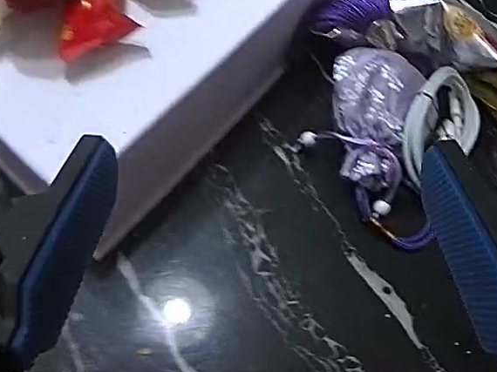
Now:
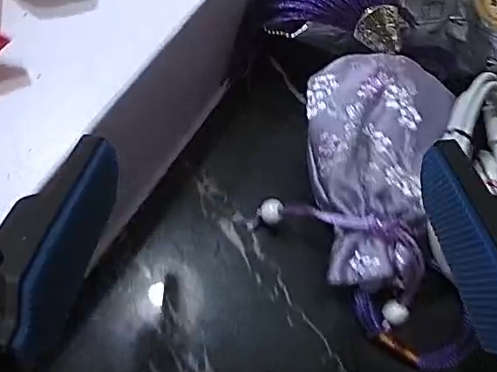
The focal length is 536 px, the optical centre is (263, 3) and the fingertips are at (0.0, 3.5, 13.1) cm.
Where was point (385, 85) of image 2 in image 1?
[382, 65]
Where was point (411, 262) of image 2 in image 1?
[393, 170]
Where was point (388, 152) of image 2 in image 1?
[381, 102]
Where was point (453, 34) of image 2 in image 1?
[431, 45]
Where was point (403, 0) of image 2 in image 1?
[398, 19]
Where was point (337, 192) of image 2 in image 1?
[349, 123]
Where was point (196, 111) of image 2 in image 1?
[262, 83]
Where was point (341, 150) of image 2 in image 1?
[353, 98]
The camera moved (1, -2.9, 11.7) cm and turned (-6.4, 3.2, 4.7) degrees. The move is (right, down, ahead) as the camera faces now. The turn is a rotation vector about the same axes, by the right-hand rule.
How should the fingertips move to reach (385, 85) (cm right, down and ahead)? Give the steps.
In image 1: (382, 65)
Lens distortion: small
Without the rotation = (382, 65) rotated by (6.4, -3.2, -4.7) degrees = (353, -4)
Disparity in y = -4 - 85 = -89 px
Pixels from centre = -4 - 3 = -7 px
Depth = (focal length * move down - pixels from centre * move ahead) / disparity = (536 * (-2.9) - (-7) * 11.7) / (-89) = (-1554.4 - (-81.9)) / (-89) = -1472.5 / (-89) = 16.5 cm
Right of the camera: about 3.9 cm
Down from the camera: about 2.6 cm
From the fingertips = (right, down, depth) - fingertips = (3.9, 2.6, 16.5) - (0.0, 3.5, 13.1) = (3.9, -0.9, 3.4) cm
Would the fingertips close on that exact spot? no
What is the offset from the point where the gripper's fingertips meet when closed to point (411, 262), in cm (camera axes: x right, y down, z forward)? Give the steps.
In image 1: (393, 170)
Lens distortion: too large to triangulate
Estimated depth: about 14.4 cm
Right of the camera: about 4.5 cm
Down from the camera: about 7.9 cm
From the fingertips = (right, down, depth) - fingertips = (4.5, 7.9, 14.4) - (0.0, 3.5, 13.1) = (4.5, 4.4, 1.3) cm
Would the fingertips close on that exact spot? no
